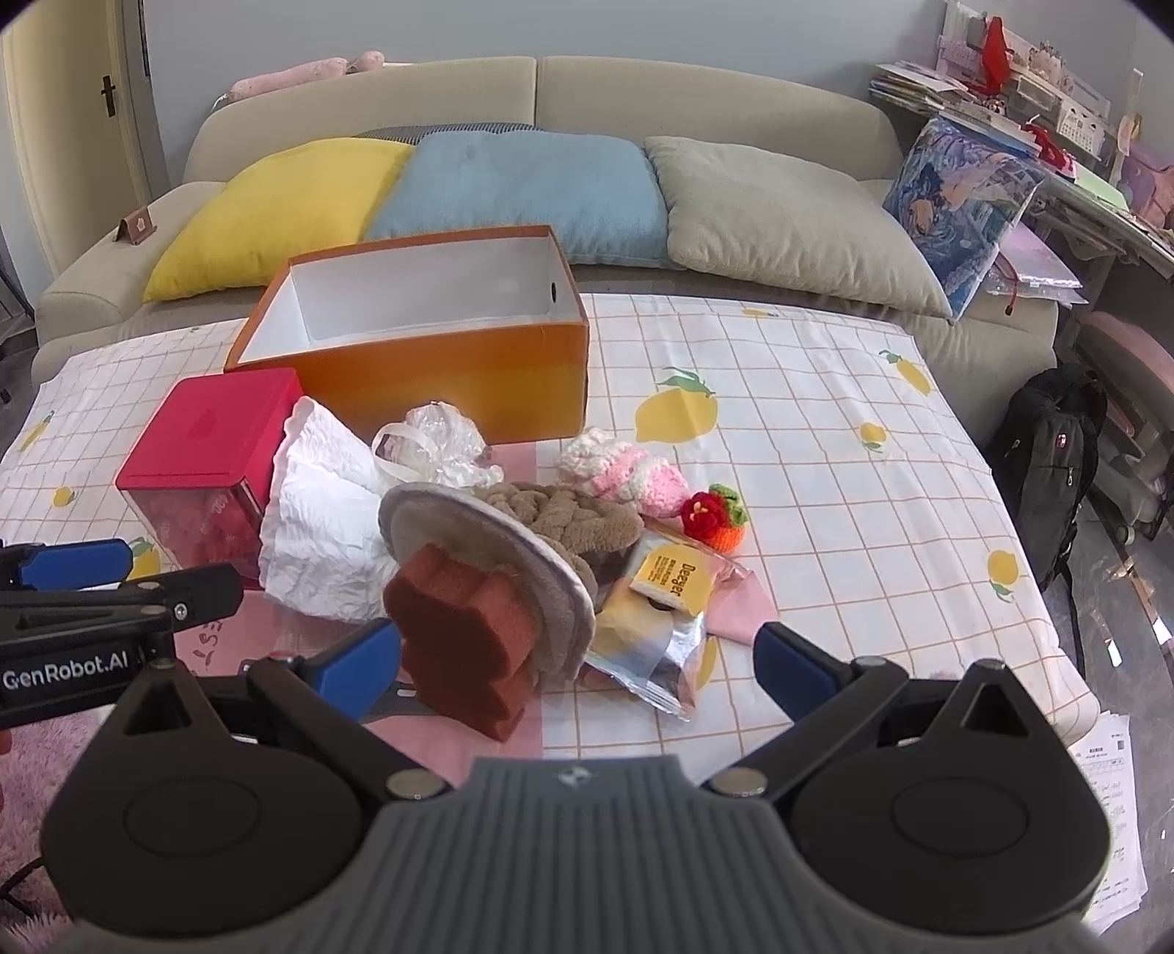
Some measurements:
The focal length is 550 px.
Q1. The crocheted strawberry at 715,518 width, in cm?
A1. 4.6 centimetres

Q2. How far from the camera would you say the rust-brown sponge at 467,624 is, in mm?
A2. 234 millimetres

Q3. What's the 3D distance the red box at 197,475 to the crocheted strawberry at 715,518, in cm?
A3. 33.6 centimetres

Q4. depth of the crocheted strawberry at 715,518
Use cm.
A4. 36.1 centimetres

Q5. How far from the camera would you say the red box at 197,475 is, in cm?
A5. 27.8 centimetres

